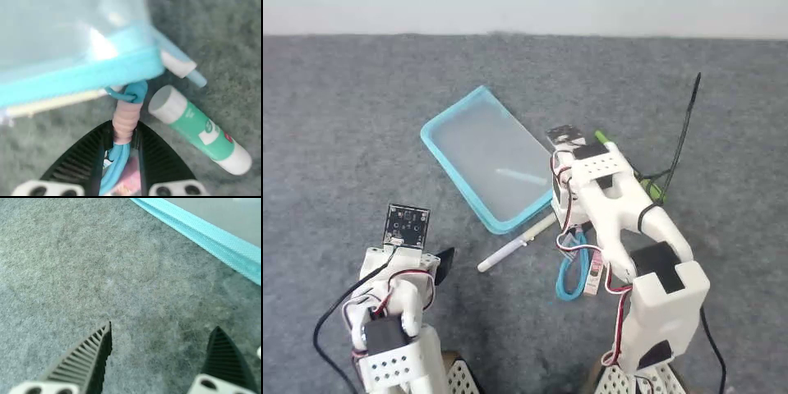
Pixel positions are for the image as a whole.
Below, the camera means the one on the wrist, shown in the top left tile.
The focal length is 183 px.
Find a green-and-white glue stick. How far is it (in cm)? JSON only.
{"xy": [200, 128], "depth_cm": 10.7}
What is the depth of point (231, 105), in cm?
11.9
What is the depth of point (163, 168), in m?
0.090
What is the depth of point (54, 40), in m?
0.100
